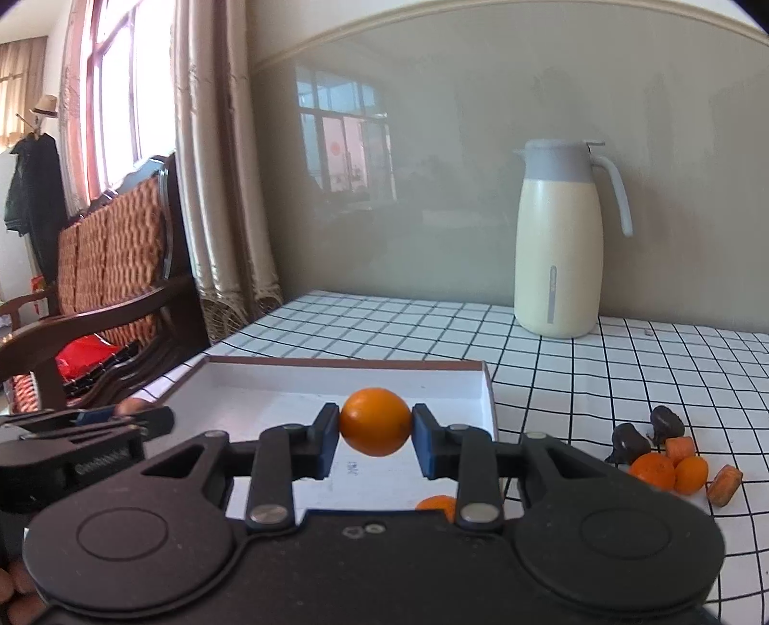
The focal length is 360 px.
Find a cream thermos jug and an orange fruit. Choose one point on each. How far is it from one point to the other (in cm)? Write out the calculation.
Cream thermos jug: pixel (559, 239), depth ≈ 40.8 cm
Orange fruit: pixel (375, 419), depth ≈ 13.0 cm
Difference across the image ≈ 27.5 cm
Depth difference = 40.8 - 13.0 = 27.8 cm
Total distance = √(difference across the image² + depth difference²) = √(27.5² + 27.8²) = 39.1 cm
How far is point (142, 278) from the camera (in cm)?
80.7
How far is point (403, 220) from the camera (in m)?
0.63
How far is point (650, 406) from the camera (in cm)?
29.3
